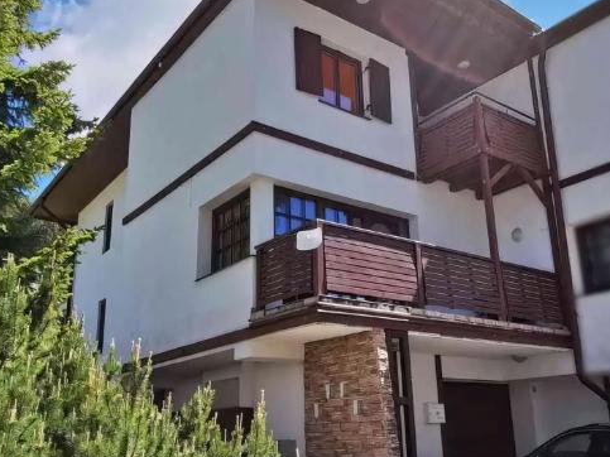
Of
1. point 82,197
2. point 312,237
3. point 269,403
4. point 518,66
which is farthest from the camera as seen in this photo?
point 82,197

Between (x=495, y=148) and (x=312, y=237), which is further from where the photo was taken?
(x=495, y=148)

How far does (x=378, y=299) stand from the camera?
823cm

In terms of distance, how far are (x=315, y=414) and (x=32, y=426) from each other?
17.2 feet

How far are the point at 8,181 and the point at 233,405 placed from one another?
5692mm

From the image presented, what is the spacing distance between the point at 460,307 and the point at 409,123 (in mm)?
4220

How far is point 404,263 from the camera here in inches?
340

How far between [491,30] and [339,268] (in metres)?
6.53

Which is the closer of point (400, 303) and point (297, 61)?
point (400, 303)

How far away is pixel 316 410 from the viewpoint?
355 inches

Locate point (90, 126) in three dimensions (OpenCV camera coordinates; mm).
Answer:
(-2714, -1283, 7196)

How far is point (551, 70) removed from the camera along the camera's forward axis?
25.5 feet

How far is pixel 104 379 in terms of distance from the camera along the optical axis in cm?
518

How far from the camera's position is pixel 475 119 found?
33.4 feet

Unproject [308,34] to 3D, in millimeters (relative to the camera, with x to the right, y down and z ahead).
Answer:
(34, -3570, 10758)

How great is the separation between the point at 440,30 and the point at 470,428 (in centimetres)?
753

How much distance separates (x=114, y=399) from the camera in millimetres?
4833

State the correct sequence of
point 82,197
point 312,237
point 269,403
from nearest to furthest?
1. point 312,237
2. point 269,403
3. point 82,197

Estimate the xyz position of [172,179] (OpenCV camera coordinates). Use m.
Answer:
(-2.68, -0.98, 11.59)

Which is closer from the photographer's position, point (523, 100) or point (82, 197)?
point (523, 100)

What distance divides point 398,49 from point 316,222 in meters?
5.70

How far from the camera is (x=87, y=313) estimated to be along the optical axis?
51.9 ft

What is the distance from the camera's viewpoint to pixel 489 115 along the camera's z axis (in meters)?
10.2
